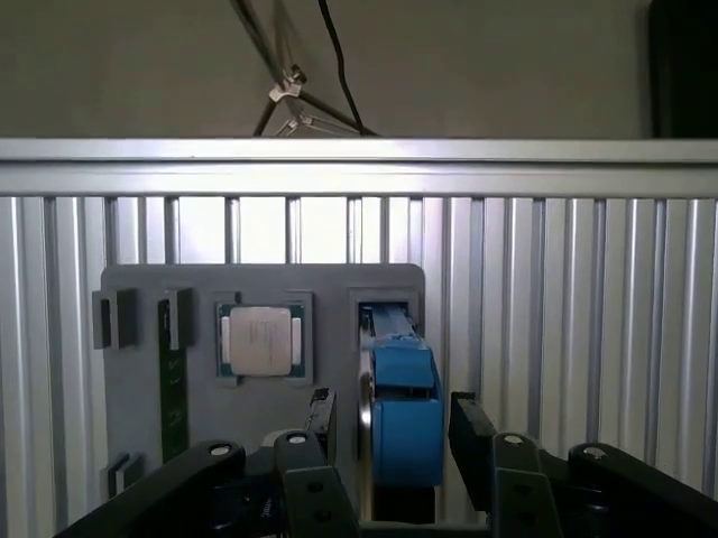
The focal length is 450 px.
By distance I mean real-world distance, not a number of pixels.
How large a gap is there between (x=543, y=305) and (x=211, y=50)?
1112 millimetres

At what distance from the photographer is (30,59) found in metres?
1.104

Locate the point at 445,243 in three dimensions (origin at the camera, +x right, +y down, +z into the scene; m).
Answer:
(0.057, -0.021, 0.289)

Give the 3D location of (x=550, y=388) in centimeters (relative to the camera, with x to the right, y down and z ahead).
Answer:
(12.7, 7.5, 29.1)

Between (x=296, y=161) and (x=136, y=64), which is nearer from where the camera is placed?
(x=296, y=161)

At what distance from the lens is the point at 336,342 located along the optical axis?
0.281m

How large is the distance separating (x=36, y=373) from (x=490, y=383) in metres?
0.300

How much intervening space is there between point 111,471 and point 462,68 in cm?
111.8

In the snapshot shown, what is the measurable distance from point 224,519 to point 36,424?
0.265 m

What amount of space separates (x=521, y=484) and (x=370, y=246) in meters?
0.208

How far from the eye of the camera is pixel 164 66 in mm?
1103

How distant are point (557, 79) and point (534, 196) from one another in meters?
0.991

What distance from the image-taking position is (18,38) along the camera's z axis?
1.103m

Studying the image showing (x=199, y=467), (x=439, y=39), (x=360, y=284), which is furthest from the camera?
(x=439, y=39)

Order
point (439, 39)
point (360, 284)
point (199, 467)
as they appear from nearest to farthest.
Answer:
point (199, 467), point (360, 284), point (439, 39)

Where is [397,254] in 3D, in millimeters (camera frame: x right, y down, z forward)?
(25, -13, 288)

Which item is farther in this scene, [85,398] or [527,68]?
[527,68]

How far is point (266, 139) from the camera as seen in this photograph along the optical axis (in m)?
0.287

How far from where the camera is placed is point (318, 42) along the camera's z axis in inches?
42.66

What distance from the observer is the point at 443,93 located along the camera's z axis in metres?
1.095

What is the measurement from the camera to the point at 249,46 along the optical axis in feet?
3.616

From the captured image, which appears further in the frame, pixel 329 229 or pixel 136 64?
pixel 136 64

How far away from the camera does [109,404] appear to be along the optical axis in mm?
285
